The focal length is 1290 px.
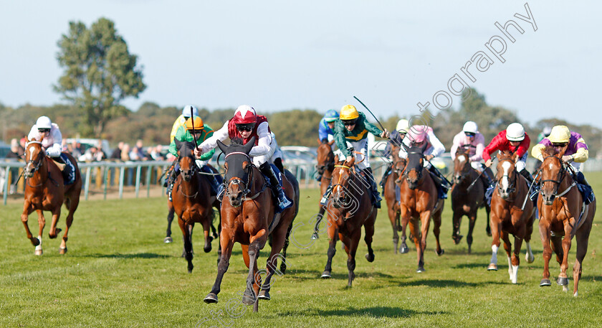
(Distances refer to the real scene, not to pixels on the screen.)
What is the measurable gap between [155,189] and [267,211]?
1254 inches

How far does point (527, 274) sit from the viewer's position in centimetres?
1997

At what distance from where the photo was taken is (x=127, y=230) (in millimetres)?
27234

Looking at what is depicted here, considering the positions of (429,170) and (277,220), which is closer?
(277,220)

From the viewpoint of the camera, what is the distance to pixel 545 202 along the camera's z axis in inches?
612

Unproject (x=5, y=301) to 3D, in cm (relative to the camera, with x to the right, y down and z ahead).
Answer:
(-320, 148, 1398)

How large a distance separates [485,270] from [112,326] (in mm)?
9651

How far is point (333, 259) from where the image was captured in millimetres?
22219

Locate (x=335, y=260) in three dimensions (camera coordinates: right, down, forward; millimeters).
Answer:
(593, 1640, 22078)

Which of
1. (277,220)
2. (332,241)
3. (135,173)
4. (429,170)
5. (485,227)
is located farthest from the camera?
(135,173)

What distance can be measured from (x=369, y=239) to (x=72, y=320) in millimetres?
7157

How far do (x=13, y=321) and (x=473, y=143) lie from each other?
14.8m

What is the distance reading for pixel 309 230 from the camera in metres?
29.5

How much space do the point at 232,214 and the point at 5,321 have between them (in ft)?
7.83

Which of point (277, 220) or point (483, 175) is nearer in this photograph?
point (277, 220)

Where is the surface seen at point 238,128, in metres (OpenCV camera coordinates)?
(-0.65, -0.37, 13.41)

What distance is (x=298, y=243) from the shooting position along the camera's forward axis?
25891 millimetres

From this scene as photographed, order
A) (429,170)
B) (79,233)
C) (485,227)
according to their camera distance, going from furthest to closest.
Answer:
(485,227), (79,233), (429,170)

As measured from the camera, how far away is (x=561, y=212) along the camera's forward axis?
53.3 ft

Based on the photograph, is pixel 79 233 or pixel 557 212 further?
pixel 79 233

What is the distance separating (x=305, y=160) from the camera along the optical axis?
62.2m

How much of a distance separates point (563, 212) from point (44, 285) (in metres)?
6.52

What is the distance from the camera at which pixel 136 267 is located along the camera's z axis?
19.3 metres
